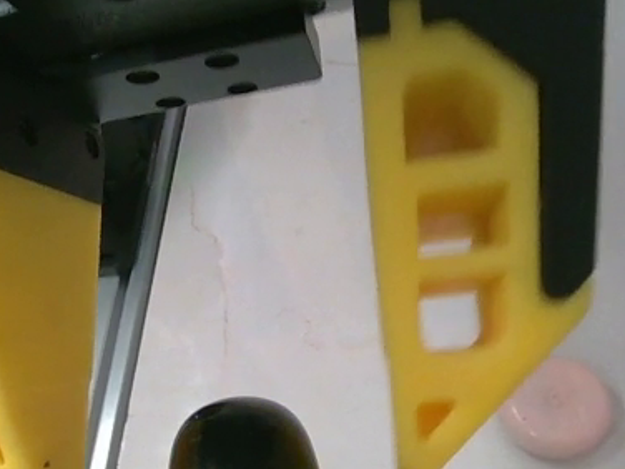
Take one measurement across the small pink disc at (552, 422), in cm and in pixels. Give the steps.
Real size ≈ 4.7 cm
Edge pixels: (525, 450), (597, 378)
Size in the image = √((597 - 525)² + (450 - 378)²) = 102 px
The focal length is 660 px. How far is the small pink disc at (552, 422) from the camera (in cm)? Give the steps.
Distance from the camera = focal length · real size / size in the image = 660 · 4.7 / 102 = 30.4 cm
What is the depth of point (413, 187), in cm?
8.1
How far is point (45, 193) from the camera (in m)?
0.115
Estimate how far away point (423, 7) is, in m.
0.076
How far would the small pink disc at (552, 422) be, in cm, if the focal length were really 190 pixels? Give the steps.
Distance from the camera = focal length · real size / size in the image = 190 · 4.7 / 102 = 8.8 cm
